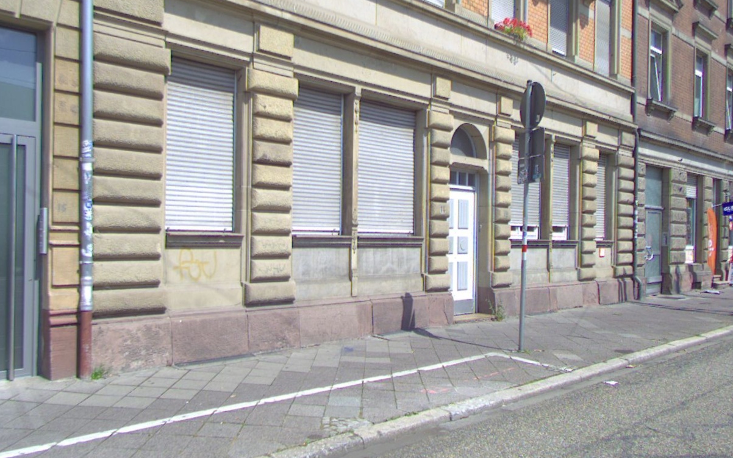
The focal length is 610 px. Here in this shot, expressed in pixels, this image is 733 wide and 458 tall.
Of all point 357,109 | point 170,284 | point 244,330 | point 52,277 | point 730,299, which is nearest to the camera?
point 52,277

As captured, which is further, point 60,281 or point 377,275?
point 377,275

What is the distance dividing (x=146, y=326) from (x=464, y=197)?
21.0 ft

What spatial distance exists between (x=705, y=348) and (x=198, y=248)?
720 cm

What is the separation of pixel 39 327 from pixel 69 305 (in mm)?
389

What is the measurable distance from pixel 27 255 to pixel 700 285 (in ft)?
60.5

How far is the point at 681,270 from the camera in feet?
56.4

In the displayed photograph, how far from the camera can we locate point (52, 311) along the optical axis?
5.67 metres

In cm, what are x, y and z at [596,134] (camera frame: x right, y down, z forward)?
(502, -200, 1376)

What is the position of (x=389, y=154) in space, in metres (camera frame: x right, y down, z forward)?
(0.35, -1.11, 9.49)

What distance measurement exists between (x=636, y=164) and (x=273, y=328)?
37.0ft

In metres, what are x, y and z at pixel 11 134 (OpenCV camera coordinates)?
(-3.44, -0.88, 5.64)

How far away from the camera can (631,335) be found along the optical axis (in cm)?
959

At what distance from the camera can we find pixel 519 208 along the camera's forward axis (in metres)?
12.1

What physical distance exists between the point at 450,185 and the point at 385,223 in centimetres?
188

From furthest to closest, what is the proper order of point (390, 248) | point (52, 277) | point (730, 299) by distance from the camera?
1. point (730, 299)
2. point (390, 248)
3. point (52, 277)

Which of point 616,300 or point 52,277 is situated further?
point 616,300

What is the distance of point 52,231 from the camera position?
5708 mm

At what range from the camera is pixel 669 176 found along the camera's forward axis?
671 inches

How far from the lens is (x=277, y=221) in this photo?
7.52 metres

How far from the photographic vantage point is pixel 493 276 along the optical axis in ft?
36.1

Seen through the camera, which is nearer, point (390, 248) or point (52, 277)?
point (52, 277)

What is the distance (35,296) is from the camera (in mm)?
5791
